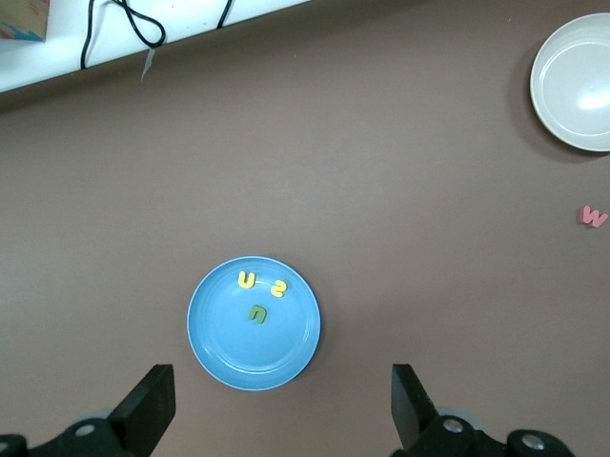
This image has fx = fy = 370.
The depth of the surface at (547,211) is fifty-five centimetres.
Measured in 3D, the distance from the surface at (319,307) to the surface at (238,347) is fourteen centimetres.
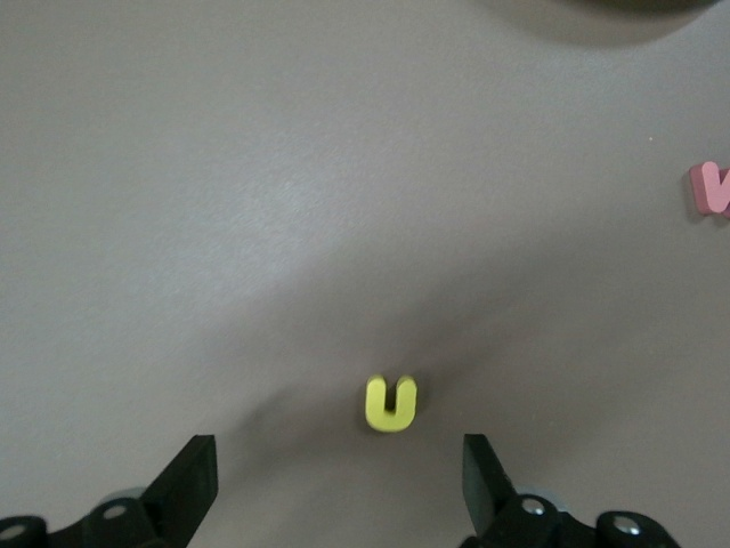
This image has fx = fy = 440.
The depth of the surface at (556,470) is twenty-two centimetres.
Measured in 3D, the distance from the surface at (432,21) to the surface at (261,154) is ten centimetres.
